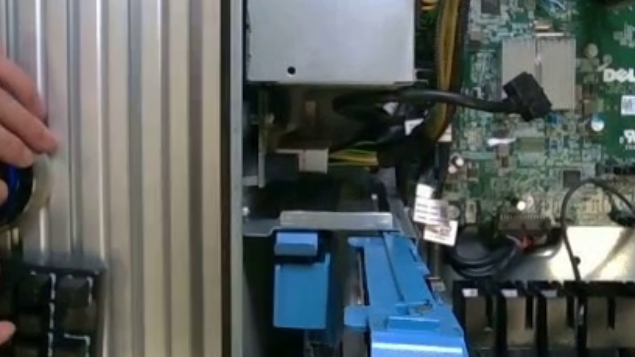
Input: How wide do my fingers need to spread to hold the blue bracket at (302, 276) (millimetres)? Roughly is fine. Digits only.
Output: 22
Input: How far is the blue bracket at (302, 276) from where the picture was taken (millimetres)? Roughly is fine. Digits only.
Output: 245
